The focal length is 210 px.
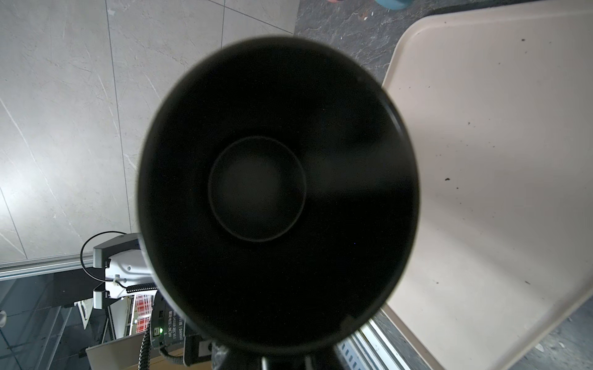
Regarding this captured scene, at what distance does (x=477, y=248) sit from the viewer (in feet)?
0.777

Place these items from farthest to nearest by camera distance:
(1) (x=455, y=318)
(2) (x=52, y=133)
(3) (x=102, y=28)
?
(2) (x=52, y=133) > (3) (x=102, y=28) > (1) (x=455, y=318)

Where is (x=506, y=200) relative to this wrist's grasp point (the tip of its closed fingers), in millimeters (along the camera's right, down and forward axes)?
(234, -36, 121)

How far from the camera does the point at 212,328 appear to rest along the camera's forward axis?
2.22 inches

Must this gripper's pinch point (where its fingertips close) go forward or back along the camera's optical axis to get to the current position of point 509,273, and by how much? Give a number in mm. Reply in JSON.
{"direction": "forward", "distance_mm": 121}

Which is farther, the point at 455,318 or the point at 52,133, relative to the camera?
the point at 52,133

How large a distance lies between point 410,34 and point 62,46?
2.269 ft

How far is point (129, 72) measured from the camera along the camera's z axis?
525mm

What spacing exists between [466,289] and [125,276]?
1.541 feet

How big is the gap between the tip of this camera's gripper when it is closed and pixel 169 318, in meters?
0.180

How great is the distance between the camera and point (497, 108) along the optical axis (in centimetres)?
22.1

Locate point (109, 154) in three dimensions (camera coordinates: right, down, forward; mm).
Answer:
(-484, -82, 580)

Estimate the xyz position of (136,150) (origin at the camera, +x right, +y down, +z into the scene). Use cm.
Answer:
(-42.5, -9.5, 60.7)

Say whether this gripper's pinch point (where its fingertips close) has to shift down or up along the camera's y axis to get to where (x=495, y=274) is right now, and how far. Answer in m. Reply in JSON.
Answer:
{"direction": "down", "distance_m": 0.040}

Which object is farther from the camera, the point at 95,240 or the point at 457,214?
the point at 95,240

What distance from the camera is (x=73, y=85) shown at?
49.2 centimetres

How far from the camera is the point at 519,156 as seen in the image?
0.208 m

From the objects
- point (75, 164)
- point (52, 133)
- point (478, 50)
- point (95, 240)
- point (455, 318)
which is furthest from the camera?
point (95, 240)

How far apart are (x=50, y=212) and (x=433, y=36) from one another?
3.062ft

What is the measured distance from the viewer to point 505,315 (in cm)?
21.8

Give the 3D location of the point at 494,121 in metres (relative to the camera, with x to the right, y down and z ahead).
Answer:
(0.227, -0.064, 0.223)

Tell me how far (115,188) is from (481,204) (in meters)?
0.824

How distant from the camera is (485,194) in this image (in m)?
0.231

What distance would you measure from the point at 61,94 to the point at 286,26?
1.989 feet

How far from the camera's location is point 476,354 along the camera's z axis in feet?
0.782

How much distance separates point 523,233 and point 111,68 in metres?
0.788
